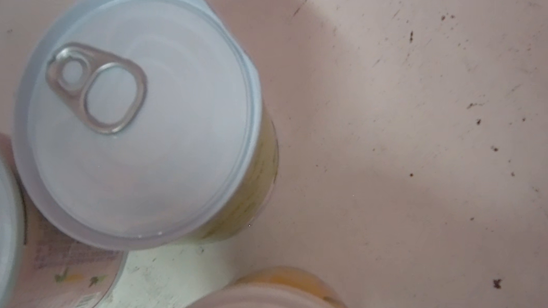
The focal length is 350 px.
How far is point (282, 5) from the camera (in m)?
0.170
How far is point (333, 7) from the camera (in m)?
0.168
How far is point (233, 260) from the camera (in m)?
0.158
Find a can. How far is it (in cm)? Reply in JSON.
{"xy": [147, 138], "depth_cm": 10.5}
